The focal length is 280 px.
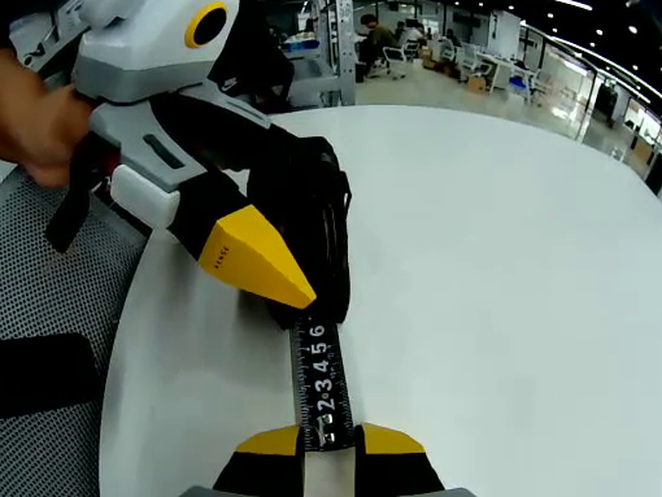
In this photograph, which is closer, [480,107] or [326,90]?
[326,90]

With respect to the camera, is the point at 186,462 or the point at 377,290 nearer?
the point at 186,462

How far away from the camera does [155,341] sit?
0.507ft

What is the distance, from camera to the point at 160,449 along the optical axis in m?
0.104

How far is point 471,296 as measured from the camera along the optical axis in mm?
163

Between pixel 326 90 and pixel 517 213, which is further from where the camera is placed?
pixel 326 90

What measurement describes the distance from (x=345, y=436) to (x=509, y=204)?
25.0cm

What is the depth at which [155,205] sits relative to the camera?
0.308 feet

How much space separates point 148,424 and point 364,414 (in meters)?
0.132

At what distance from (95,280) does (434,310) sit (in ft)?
0.888

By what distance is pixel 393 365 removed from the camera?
0.451ft

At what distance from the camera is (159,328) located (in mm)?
161

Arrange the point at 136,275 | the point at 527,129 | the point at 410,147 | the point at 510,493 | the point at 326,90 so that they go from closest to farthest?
the point at 510,493
the point at 136,275
the point at 410,147
the point at 527,129
the point at 326,90

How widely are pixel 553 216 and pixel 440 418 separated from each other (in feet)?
0.798

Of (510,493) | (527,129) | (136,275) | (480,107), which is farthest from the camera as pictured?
(480,107)

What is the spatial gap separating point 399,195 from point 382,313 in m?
0.119

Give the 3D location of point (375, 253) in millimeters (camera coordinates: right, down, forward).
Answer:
(31, 3, 192)

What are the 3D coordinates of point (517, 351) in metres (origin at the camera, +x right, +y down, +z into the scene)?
(0.117, 0.059, 0.134)

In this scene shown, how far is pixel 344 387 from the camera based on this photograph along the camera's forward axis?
0.366 ft

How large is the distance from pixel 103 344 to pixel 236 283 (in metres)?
0.169

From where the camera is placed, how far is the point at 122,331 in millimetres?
161

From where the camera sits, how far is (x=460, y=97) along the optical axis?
9.049 ft

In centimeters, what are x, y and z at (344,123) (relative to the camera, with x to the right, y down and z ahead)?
(1.9, -18.0, 36.6)
